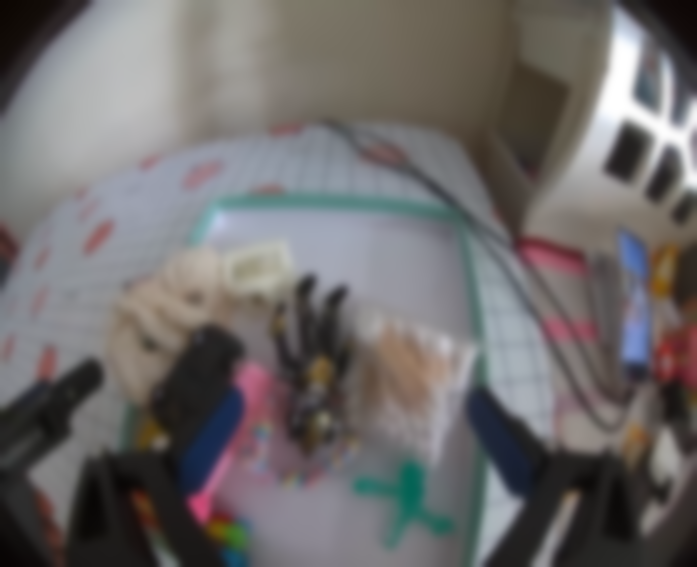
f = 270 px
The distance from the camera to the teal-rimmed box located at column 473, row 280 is 18 cm.
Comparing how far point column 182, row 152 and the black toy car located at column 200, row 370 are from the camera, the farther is point column 182, row 152.
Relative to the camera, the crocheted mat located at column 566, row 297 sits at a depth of 21 cm.
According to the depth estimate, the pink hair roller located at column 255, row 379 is 14 cm from the camera.
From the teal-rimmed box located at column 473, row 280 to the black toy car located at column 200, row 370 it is 19 cm.
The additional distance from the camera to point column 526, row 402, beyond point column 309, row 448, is 3 cm.
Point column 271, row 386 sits 15 cm from the camera.
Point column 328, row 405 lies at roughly 13 cm from the camera.
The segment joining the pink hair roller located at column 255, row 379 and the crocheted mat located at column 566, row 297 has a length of 29 cm.
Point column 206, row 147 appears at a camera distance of 35 cm.
